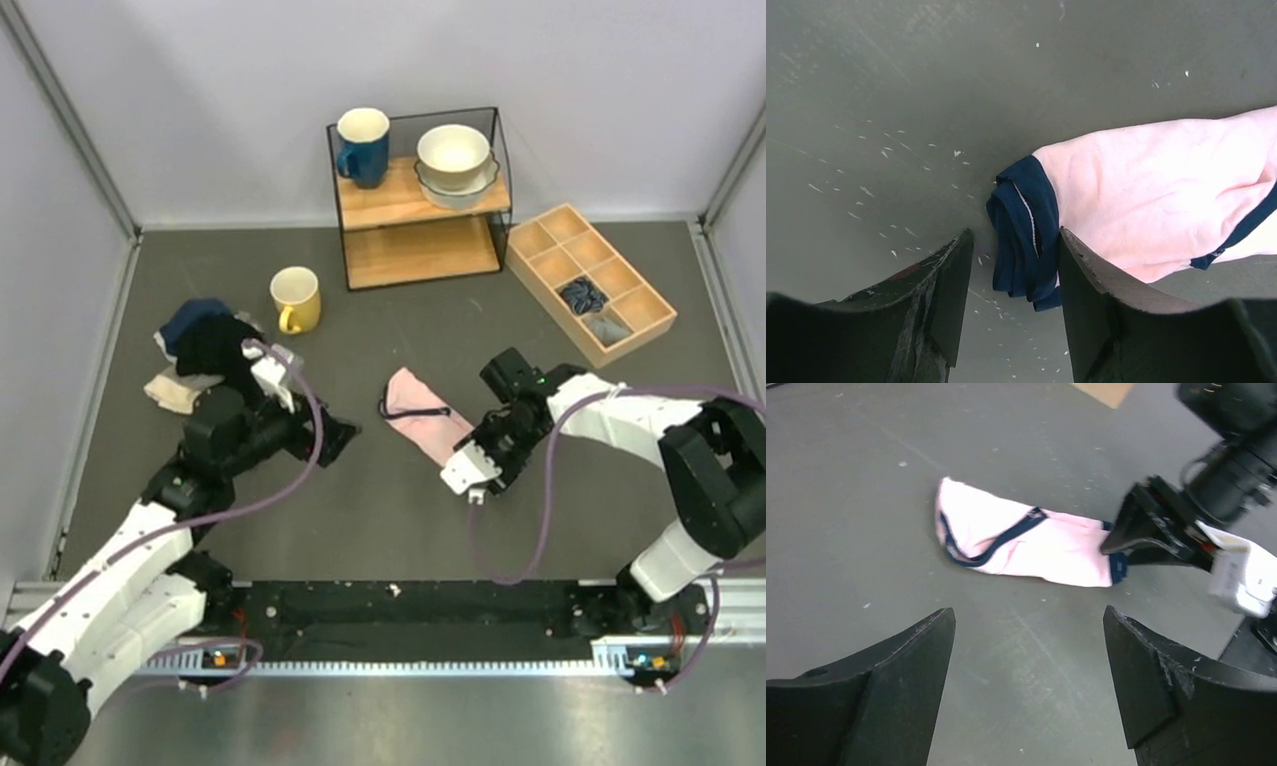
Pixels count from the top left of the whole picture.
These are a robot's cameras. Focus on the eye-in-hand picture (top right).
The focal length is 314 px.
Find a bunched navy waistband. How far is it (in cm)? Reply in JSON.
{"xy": [1023, 239], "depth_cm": 13.1}
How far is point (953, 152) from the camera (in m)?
0.133
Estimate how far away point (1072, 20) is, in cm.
12.3
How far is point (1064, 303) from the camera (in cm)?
12.6
